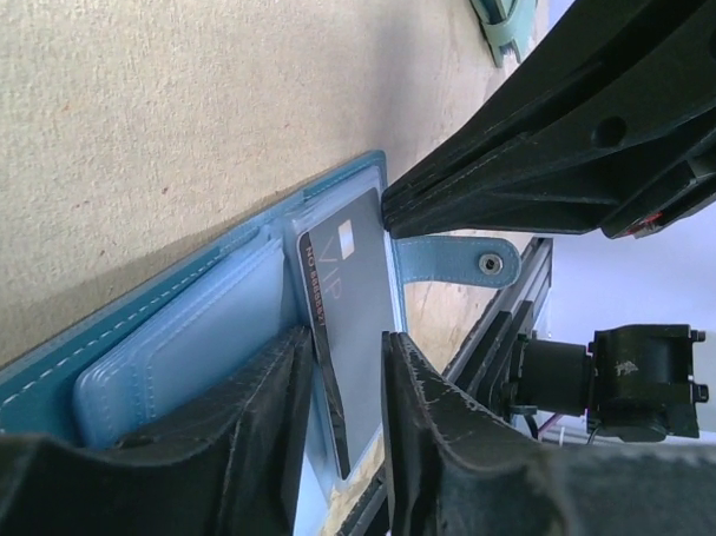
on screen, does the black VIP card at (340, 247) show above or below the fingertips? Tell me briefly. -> The black VIP card at (340, 247) appears above the fingertips in the frame.
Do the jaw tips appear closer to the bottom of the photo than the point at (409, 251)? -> Yes.
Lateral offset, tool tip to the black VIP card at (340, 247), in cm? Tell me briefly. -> Maybe 0.2 cm to the left.
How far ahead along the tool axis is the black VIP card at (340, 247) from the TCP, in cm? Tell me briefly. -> About 2.6 cm along the axis.
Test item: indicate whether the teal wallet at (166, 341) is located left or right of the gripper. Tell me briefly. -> Left!
